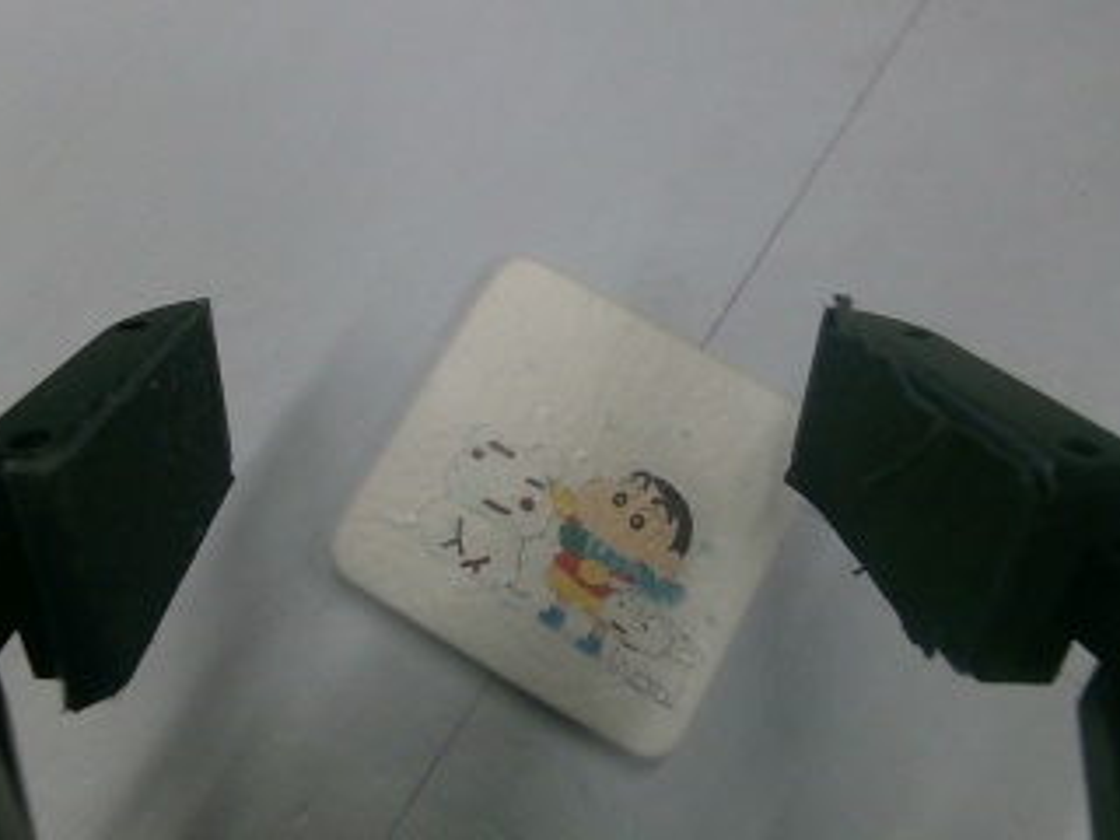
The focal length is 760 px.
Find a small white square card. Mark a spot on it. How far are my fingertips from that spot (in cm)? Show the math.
Where the fingertips would meet: at (495, 387), depth ~ 10.8 cm
Small white square card: at (568, 516), depth ~ 11.2 cm
Ahead = object depth - fingertip depth = 11.2 - 10.8 = 0.4 cm
Right of the fingertips ~ 1.1 cm
Down from the fingertips ~ 1.9 cm
Total distance = sqrt(ahead**2 + right**2 + down**2) = sqrt(0.4**2 + 1.1**2 + 1.9**2) = 2.2 cm
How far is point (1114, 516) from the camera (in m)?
0.066
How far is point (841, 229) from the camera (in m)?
0.127
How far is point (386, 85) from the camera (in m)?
0.133
